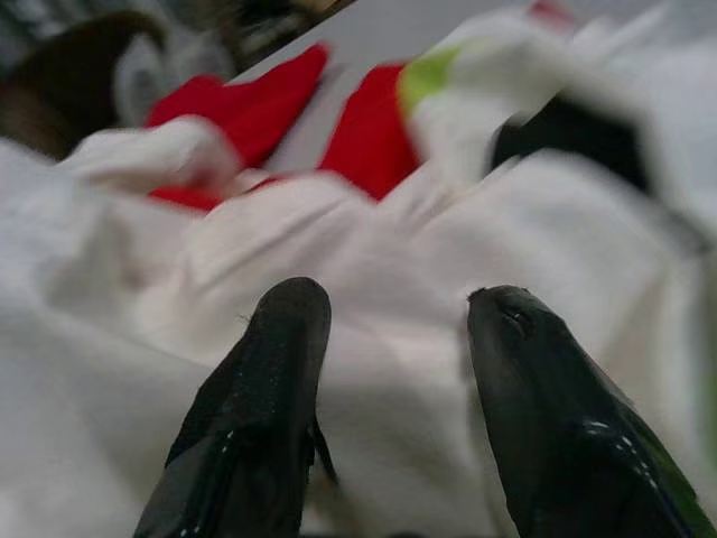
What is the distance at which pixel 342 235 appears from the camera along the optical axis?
0.115m

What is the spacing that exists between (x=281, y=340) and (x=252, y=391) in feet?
0.036

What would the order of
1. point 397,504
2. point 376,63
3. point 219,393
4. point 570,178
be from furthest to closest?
point 376,63
point 570,178
point 397,504
point 219,393

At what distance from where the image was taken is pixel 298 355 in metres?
0.072

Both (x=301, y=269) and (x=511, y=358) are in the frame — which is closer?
(x=511, y=358)

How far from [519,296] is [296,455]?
48mm

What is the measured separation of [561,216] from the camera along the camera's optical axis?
0.377 ft

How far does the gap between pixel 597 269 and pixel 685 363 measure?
0.091 feet

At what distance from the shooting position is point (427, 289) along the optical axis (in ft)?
0.356

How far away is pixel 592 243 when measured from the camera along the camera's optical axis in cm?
11.0

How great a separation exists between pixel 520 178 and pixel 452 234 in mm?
28

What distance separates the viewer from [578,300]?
10.5 cm

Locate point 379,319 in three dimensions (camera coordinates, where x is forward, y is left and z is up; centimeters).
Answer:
(10.7, -0.5, -1.1)

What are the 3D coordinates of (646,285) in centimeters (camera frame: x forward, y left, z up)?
(10.3, -6.6, -0.3)

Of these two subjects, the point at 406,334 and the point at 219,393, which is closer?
the point at 219,393

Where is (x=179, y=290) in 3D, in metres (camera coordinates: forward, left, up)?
(0.118, 0.047, -0.005)

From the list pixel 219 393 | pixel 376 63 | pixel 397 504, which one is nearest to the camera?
pixel 219 393

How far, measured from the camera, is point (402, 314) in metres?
0.107

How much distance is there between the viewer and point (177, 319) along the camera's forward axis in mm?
113

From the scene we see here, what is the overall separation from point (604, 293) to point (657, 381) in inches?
0.91

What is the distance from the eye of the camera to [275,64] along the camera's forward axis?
0.486 metres

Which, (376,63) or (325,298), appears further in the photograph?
(376,63)

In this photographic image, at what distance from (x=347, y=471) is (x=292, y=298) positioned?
0.036m
